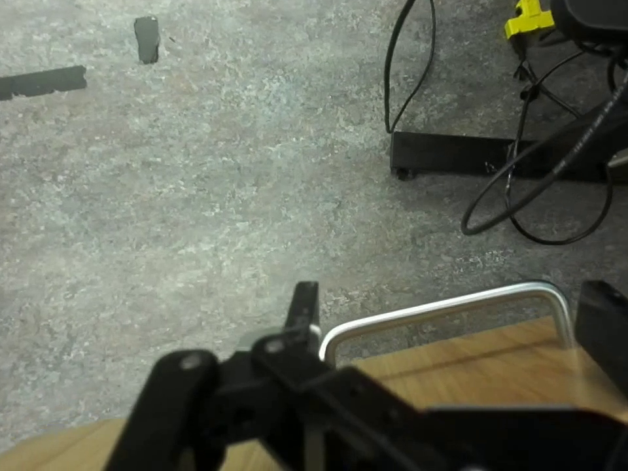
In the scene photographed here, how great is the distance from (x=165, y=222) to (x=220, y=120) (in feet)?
0.742

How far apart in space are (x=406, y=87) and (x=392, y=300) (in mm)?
421

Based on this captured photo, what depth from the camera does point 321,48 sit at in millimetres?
957

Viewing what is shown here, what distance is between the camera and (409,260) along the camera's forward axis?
0.914m

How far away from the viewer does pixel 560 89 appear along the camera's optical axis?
36.03 inches

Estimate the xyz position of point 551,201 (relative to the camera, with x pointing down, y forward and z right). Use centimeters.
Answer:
(-6.6, 89.1, 45.7)

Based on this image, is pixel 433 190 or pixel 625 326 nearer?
pixel 625 326

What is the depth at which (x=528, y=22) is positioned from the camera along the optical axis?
0.889 m

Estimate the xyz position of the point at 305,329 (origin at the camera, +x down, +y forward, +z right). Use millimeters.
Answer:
(25, 127, -2)

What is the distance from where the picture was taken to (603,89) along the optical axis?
910 mm

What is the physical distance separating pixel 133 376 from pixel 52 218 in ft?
1.115

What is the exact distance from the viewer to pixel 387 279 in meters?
0.915

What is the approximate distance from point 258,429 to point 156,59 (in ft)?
3.234

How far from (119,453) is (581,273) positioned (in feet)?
3.196

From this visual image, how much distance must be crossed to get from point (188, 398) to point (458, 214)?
34.37 inches

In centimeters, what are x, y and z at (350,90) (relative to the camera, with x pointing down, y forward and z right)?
(-28.7, 94.6, 7.4)

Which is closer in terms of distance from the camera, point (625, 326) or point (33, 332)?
point (625, 326)

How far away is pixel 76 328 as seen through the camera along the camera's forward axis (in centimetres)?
94.7

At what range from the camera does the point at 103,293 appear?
3.111 ft

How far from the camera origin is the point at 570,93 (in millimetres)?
914

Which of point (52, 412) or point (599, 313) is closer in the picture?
point (599, 313)
